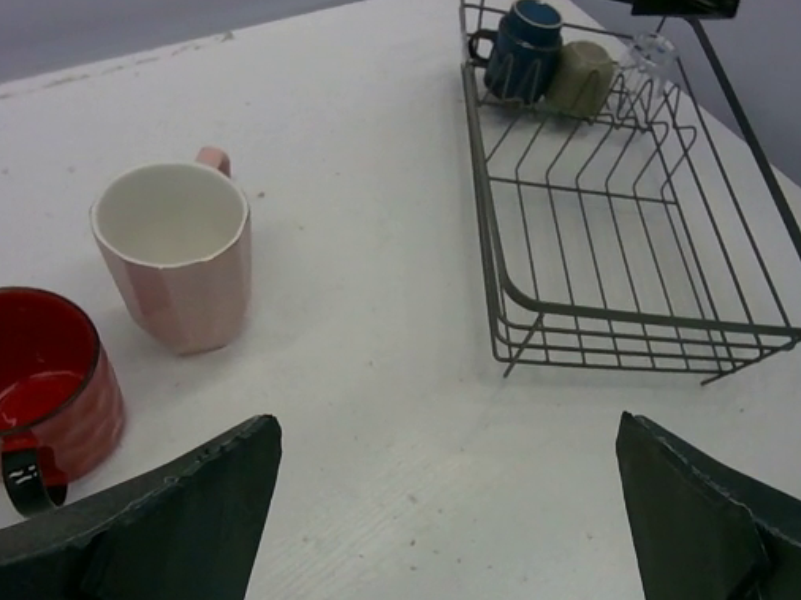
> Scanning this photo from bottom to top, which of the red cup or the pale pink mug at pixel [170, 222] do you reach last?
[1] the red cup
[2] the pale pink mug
2
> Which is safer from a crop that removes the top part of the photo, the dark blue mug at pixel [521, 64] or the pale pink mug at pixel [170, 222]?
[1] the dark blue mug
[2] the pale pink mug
2
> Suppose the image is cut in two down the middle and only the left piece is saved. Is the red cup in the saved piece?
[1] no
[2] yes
2
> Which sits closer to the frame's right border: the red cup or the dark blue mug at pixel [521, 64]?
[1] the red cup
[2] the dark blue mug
2
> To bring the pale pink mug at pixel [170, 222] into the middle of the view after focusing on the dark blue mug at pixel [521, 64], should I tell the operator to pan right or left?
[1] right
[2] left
2
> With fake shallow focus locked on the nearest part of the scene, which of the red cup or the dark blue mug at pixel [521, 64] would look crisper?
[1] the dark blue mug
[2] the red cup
2
